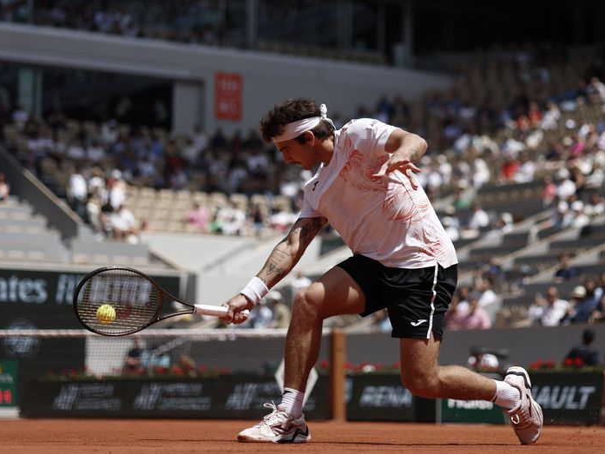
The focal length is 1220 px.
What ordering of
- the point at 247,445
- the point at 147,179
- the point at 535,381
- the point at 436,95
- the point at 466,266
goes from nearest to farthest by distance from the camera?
the point at 247,445 → the point at 535,381 → the point at 466,266 → the point at 147,179 → the point at 436,95

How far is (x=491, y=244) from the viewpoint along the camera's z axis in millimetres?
24353

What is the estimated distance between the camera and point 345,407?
17182 mm

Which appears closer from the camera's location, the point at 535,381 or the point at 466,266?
the point at 535,381

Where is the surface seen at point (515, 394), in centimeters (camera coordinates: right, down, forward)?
(128, 100, 728)

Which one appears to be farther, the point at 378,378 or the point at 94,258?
the point at 94,258

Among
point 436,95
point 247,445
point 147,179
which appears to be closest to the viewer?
point 247,445

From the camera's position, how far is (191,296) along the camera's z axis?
25.0m

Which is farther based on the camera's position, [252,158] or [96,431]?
[252,158]

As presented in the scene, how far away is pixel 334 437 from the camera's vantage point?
848cm

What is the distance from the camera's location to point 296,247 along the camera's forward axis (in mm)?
7345

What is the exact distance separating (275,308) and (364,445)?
53.1 feet

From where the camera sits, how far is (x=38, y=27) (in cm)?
3164

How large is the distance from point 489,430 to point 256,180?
1906 cm

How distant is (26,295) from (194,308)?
16215 millimetres

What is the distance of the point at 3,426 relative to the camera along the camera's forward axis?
42.8ft

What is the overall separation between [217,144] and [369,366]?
1504cm

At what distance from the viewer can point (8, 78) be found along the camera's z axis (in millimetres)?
31361

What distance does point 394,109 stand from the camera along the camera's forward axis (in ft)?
114

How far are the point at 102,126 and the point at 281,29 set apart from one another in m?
7.85

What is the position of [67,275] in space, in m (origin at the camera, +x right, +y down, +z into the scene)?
(-4.41, 0.91, 22.84)

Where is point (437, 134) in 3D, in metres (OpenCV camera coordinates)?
(3.65, -2.48, 32.75)

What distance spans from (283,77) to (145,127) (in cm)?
517
